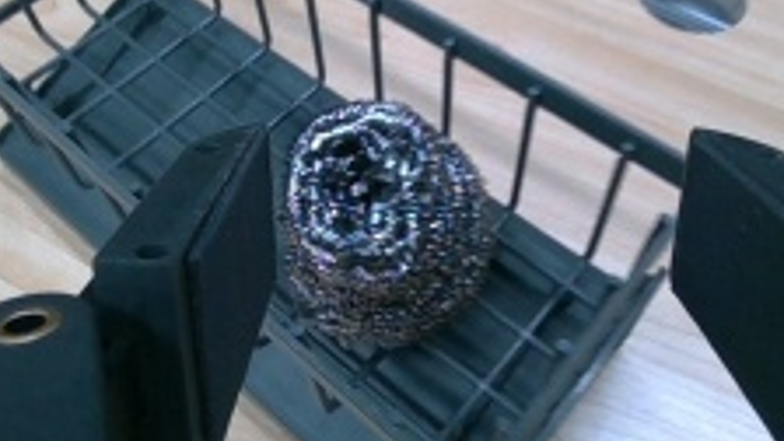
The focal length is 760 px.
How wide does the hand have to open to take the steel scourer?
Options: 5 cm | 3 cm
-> 5 cm
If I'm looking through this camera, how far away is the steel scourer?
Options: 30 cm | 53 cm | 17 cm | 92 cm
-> 17 cm
